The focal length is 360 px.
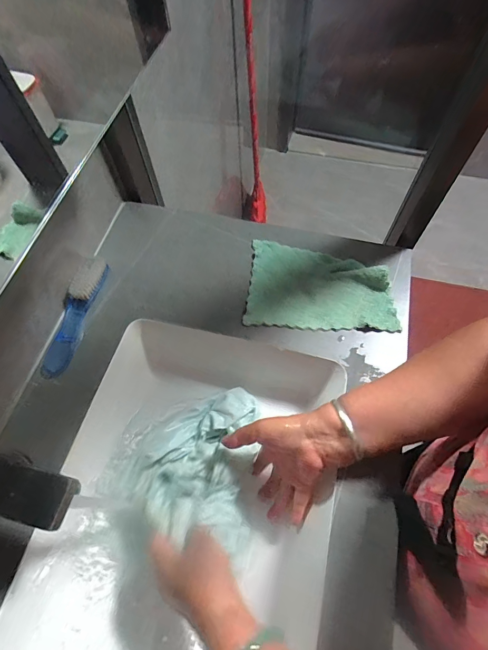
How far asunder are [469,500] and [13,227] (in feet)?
2.427

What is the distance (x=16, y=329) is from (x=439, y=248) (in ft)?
4.524

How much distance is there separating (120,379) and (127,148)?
15.00 inches

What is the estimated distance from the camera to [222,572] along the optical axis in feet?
1.259

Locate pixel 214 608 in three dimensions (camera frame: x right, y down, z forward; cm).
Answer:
(-3.0, 28.2, 35.5)

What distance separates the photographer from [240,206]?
1.422 m

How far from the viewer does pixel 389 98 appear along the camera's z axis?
833mm

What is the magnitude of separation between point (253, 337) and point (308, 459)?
0.187m

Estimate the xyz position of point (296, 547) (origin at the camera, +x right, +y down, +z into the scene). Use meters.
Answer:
(0.073, 0.307, 0.493)

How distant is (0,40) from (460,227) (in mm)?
2037

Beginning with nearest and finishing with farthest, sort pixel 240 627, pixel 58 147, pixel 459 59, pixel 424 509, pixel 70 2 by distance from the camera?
pixel 240 627 → pixel 424 509 → pixel 459 59 → pixel 70 2 → pixel 58 147

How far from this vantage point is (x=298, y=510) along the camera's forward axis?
0.463 m

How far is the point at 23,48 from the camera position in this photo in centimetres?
154.9

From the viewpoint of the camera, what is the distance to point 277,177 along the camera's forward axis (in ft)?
5.062

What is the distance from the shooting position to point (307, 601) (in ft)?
1.474

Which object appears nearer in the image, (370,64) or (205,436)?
(205,436)

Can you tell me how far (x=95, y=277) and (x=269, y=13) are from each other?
1.080m

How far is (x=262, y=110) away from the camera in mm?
1523

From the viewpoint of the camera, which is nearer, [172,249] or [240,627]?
[240,627]

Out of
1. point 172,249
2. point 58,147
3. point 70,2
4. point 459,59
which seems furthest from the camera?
point 58,147

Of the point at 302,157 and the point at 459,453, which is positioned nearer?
the point at 459,453

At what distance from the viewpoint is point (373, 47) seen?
0.684m

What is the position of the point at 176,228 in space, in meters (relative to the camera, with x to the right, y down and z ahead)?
(-0.116, -0.166, 0.614)
